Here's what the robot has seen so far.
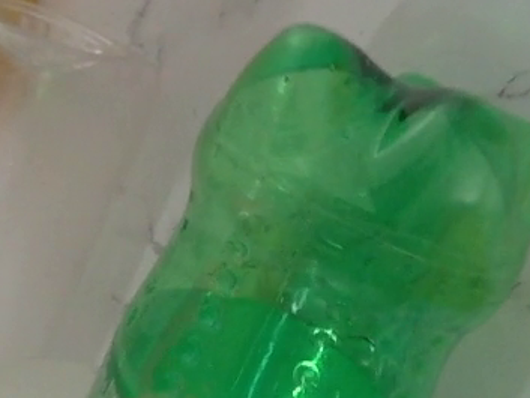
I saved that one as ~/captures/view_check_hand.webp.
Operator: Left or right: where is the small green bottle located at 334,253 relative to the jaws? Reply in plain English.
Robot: My answer: right.
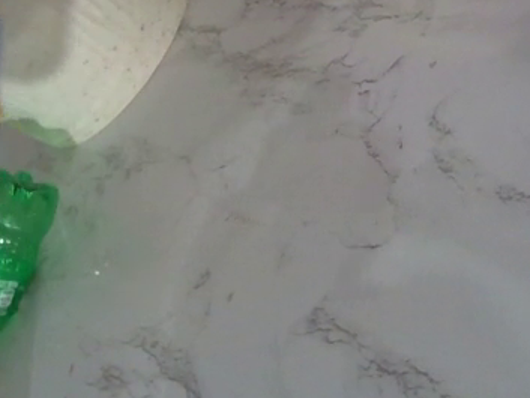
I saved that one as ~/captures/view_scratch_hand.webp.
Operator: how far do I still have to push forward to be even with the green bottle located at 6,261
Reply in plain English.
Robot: Roughly 10.7 inches ahead of the tips.
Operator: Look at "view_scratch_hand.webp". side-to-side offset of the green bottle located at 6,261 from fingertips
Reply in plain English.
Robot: 7.3 inches left.
